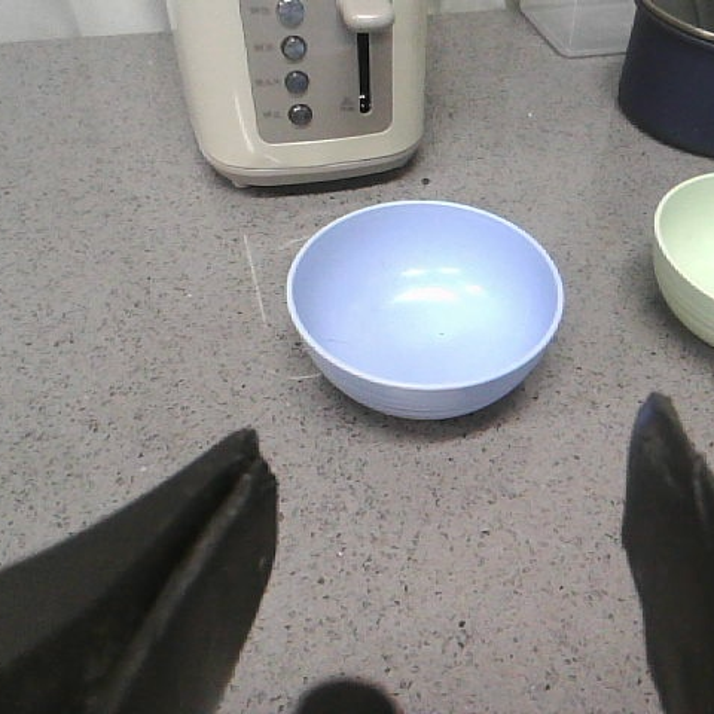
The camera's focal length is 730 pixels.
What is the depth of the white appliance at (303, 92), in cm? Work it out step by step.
Physical size ≈ 14.5 cm
Edges: (185, 92), (423, 92)
Apparent size = 423 − 185 = 238 px
Depth = focal length × physical size / apparent size = 730 × 14.5 / 238 = 44.5 cm
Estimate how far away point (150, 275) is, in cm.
42.6
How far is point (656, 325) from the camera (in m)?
0.428
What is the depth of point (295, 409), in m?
0.366
